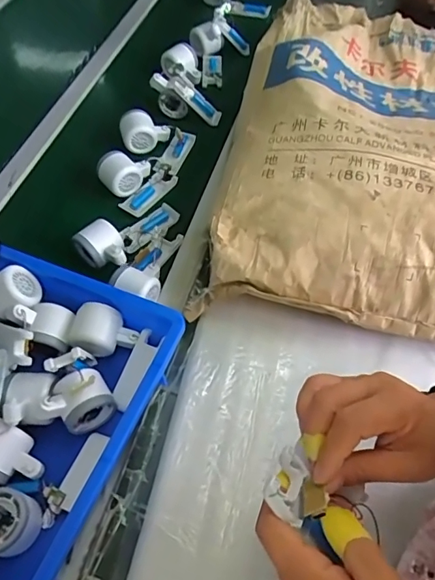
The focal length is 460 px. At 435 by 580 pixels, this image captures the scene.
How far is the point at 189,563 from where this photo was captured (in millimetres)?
480

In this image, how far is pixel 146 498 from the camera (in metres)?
0.514

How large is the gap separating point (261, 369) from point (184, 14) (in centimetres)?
83.0

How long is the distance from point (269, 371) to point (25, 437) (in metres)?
0.291

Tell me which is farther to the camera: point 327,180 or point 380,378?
point 327,180

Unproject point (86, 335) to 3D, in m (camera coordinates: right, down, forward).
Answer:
(-0.159, 0.055, 0.568)

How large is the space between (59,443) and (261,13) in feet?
3.331

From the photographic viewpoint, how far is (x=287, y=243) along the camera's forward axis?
0.582 metres

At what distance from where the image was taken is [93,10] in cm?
156.6

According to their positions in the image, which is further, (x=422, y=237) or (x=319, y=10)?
(x=319, y=10)

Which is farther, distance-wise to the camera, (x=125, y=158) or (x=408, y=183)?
(x=125, y=158)

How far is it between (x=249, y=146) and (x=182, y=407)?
0.391m

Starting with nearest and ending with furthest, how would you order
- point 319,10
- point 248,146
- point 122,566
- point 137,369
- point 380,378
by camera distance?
point 380,378 < point 122,566 < point 137,369 < point 248,146 < point 319,10

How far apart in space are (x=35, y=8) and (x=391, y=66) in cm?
144.5

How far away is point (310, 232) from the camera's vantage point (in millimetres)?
579

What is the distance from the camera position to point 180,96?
829 mm

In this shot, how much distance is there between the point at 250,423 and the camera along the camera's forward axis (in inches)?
21.99

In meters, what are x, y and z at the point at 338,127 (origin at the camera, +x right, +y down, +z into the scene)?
(0.172, -0.231, 0.650)

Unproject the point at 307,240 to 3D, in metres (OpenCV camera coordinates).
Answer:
(0.113, -0.062, 0.577)

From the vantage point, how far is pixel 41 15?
175.6 cm

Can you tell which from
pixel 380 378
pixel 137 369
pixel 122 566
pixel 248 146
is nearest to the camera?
pixel 380 378

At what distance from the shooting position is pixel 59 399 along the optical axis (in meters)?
0.509

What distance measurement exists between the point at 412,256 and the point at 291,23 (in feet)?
1.940
